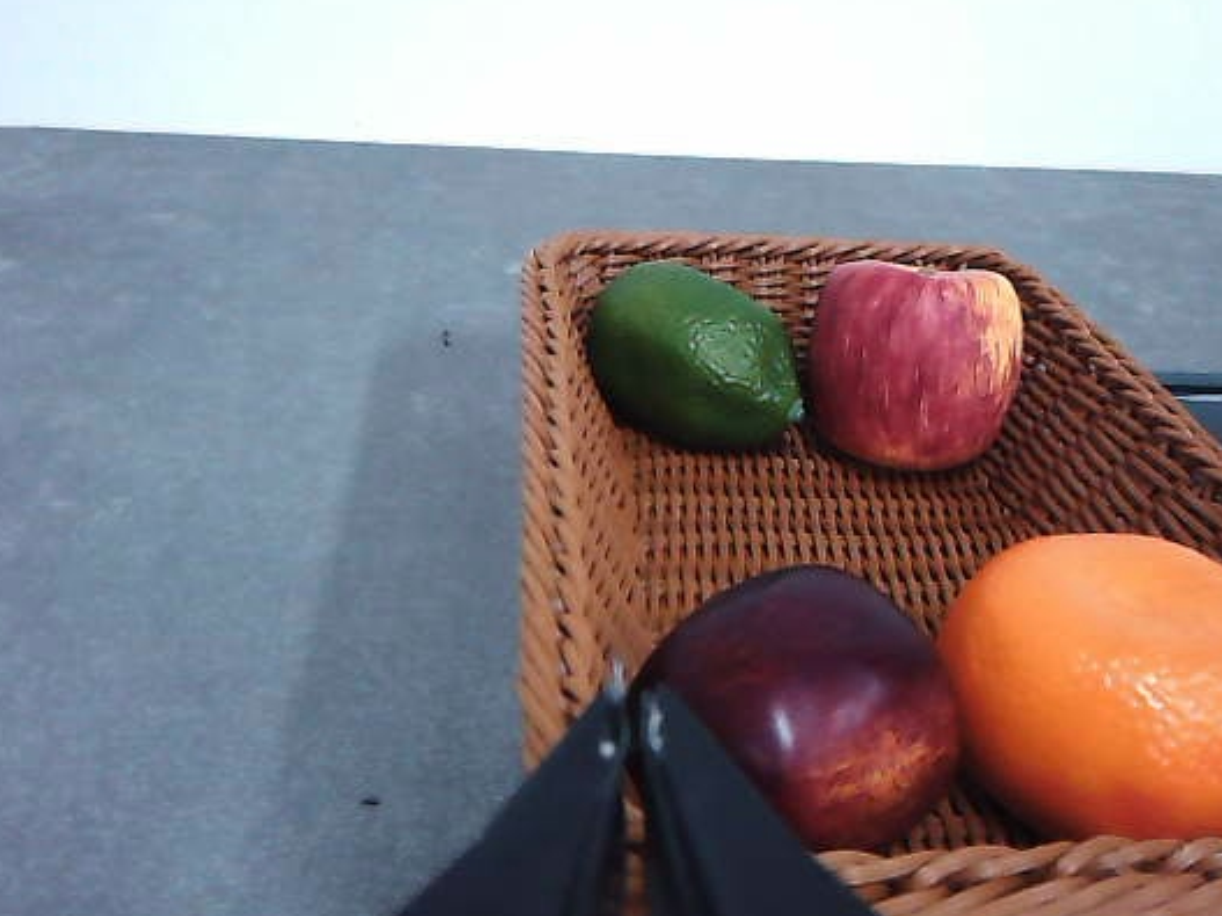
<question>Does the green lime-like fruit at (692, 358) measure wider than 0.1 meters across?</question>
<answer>No.</answer>
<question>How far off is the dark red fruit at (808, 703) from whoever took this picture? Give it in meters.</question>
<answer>0.199 meters or so.</answer>
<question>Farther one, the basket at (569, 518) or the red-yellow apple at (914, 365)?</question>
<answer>The farther one is the red-yellow apple.</answer>
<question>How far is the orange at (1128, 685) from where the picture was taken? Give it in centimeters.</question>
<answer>Maybe 21.0 centimeters.</answer>
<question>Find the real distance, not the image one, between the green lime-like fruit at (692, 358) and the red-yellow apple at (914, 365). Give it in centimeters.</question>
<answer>7.2 centimeters</answer>
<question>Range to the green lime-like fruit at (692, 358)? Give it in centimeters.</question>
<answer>It's roughly 34.9 centimeters from the lens.</answer>
